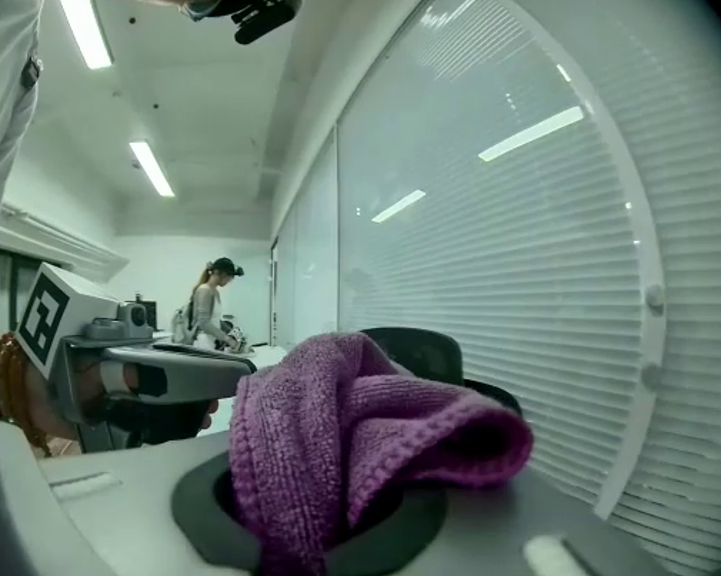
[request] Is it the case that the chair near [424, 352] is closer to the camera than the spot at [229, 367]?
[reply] no
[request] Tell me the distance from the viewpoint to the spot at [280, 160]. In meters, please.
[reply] 3.08 m
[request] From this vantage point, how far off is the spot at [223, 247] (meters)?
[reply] 3.67 m
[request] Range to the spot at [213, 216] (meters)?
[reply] 3.61 m
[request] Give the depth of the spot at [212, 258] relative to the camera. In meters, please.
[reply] 3.54 m
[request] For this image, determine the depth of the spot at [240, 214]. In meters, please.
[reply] 3.88 m
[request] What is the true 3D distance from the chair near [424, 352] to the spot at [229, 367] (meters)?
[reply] 0.42 m
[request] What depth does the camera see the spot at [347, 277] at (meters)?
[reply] 1.10 m
